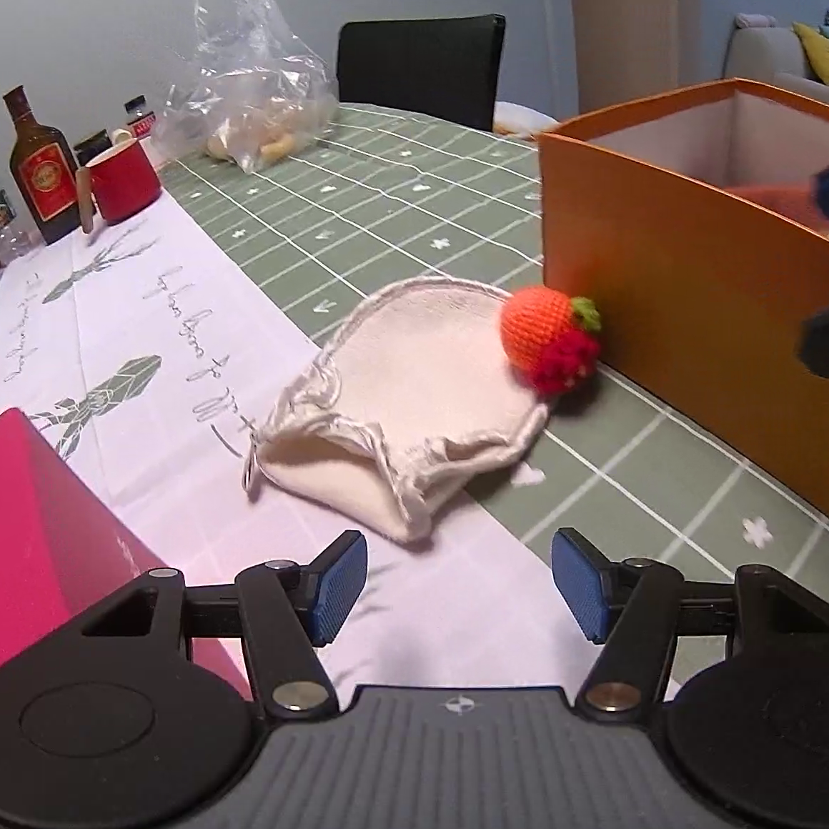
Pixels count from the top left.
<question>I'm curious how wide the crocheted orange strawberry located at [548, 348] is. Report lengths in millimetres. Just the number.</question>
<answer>46</answer>
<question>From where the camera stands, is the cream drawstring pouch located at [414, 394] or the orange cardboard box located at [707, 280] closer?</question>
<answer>orange cardboard box</answer>
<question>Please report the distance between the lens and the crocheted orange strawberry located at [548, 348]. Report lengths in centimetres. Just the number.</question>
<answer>23.9</answer>
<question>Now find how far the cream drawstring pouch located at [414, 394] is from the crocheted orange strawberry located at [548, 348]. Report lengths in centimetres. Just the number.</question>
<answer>7.2</answer>
